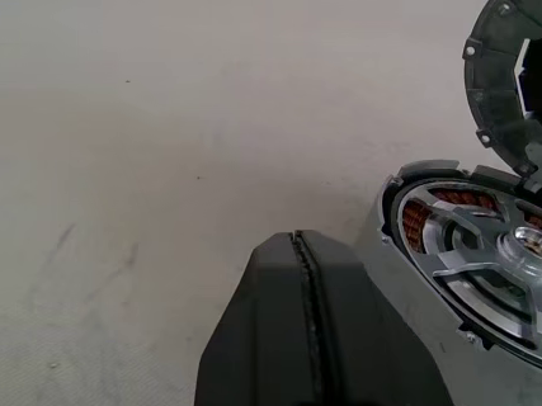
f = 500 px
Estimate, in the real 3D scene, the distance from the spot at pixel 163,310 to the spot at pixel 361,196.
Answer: approximately 0.105 meters
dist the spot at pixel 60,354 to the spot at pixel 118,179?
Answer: approximately 0.073 meters
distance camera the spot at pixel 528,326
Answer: approximately 0.131 meters
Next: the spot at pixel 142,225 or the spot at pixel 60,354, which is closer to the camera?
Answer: the spot at pixel 60,354
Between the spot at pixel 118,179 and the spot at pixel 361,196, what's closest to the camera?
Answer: the spot at pixel 118,179
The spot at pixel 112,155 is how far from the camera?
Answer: approximately 0.187 meters
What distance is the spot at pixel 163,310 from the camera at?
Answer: approximately 0.140 meters
